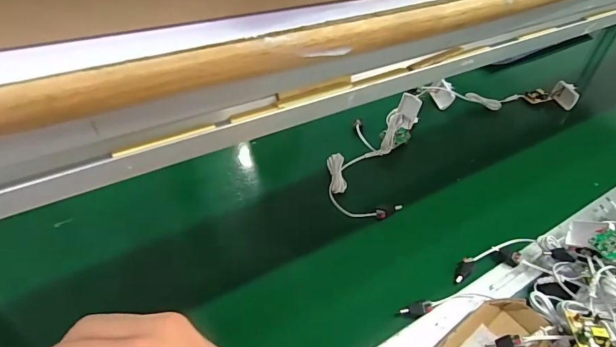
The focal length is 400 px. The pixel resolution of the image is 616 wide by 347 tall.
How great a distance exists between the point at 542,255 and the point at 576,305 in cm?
9.3

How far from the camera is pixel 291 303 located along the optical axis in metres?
0.472

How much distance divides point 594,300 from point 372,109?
1.485ft

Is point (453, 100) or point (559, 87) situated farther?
point (559, 87)

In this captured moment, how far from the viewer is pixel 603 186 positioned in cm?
64.0

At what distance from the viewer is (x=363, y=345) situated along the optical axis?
45.6 cm

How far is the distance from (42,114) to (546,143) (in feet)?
2.897

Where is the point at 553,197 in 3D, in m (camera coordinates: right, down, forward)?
(0.435, 0.042, 0.676)

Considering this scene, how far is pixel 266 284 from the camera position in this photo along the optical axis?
0.477m

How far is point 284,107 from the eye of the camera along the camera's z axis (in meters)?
0.160

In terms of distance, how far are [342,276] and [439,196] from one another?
23.6 cm

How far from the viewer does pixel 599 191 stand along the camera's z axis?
2.070ft

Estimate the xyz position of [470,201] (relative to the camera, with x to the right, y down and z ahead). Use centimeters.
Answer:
(26.7, 4.5, 63.7)

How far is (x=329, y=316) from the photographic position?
0.472 m

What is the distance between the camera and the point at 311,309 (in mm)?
474

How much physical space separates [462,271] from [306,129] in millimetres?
384

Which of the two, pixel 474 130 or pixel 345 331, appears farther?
pixel 474 130

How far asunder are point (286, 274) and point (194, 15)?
401mm

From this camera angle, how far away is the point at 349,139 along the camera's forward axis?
726 millimetres

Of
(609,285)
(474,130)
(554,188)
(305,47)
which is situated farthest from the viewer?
(474,130)

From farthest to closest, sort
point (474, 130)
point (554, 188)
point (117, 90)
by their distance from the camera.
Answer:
point (474, 130) → point (554, 188) → point (117, 90)

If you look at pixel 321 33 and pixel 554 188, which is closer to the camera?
pixel 321 33

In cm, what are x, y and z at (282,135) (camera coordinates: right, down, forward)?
(-4.7, -7.4, 77.5)
